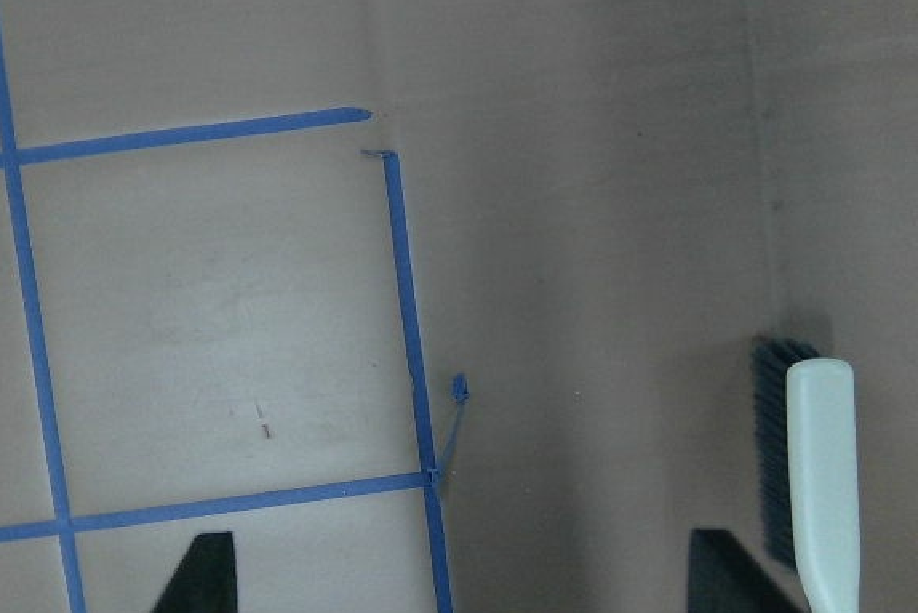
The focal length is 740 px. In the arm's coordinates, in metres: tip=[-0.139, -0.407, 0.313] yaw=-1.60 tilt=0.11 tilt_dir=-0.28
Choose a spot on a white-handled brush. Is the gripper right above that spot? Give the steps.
White-handled brush: at (822, 487)
Going straight down, the gripper lands at: (421, 365)
Offset right in the image ≈ 0.231 m
Offset up in the image ≈ -0.070 m
Image right, in the arm's axes = (cos(yaw), sin(yaw)) = (cos(-1.60), sin(-1.60)) = (-0.029, -1.000)
Image up, in the arm's axes = (-sin(yaw), cos(yaw)) = (1.000, -0.029)
Move = offset right * image right + offset up * image up = 0.231 * (-0.029, -1.000) + (-0.070) * (1.000, -0.029) = (-0.077, -0.229) m
Goal = tip + move = (-0.139, -0.407) + (-0.077, -0.229) = (-0.216, -0.636) m
Length of the move = sqrt((-0.077)^2 + (-0.229)^2) = 0.242 m
Lined up (within 0.02 m)? 0.242 >= 0.02, so no
